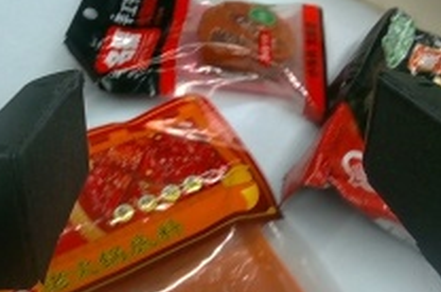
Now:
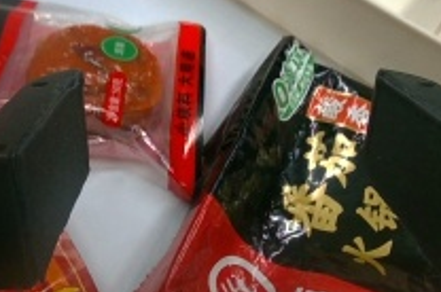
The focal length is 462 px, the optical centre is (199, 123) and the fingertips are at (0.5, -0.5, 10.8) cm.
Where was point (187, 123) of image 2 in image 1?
[315, 70]
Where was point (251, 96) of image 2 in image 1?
[365, 49]
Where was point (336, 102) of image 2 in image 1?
[432, 56]
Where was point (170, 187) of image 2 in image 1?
[305, 112]
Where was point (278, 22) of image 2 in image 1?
[380, 4]
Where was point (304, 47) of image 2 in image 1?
[406, 15]
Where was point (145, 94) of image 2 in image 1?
[284, 47]
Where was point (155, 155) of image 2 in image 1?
[295, 88]
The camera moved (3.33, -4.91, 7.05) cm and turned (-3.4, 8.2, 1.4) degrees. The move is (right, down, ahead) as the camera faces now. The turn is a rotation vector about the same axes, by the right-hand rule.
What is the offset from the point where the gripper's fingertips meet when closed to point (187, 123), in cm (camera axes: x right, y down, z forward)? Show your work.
In image 1: (315, 70)
Lens distortion: small
Without the rotation = (315, 70) rotated by (3.4, -8.2, -1.4) degrees = (246, 42)
Disparity in y = 42 - 123 = -81 px
Pixels from centre = 42 - 123 = -81 px
Depth = (focal length * move down - pixels from centre * move ahead) / disparity = (462 * (-4.91) - (-81) * 7.05) / (-81) = (-2268.42 - (-571.05)) / (-81) = -1697.37 / (-81) = 21.0 cm
Right of the camera = (x - centre x) * depth / focal length = (187 - 199) * 21.0 / 462 = -0.5 cm
Down from the camera = (y - centre y) * depth / focal length = (123 - 123) * 21.0 / 462 = 0.0 cm
From the fingertips = (right, down, depth) - fingertips = (-0.5, 0.0, 21.0) - (0.5, -0.5, 10.8) = (-1.0, 0.5, 10.2) cm
Between the fingers? no
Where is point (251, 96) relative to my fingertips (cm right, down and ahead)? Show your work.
In image 1: (365, 49)
Lens distortion: small
Without the rotation = (365, 49) rotated by (3.4, -8.2, -1.4) degrees = (293, 21)
Disparity in y = 21 - 96 = -75 px
Pixels from centre = 21 - 123 = -102 px
Depth = (focal length * move down - pixels from centre * move ahead) / disparity = (462 * (-4.91) - (-102) * 7.05) / (-75) = (-2268.42 - (-719.1)) / (-75) = -1549.32 / (-75) = 20.7 cm
Right of the camera = (x - centre x) * depth / focal length = (251 - 199) * 20.7 / 462 = 2.3 cm
Down from the camera = (y - centre y) * depth / focal length = (96 - 123) * 20.7 / 462 = -1.2 cm
From the fingertips = (right, down, depth) - fingertips = (2.3, -1.2, 20.7) - (0.5, -0.5, 10.8) = (1.8, -0.7, 9.9) cm
Between the fingers? no
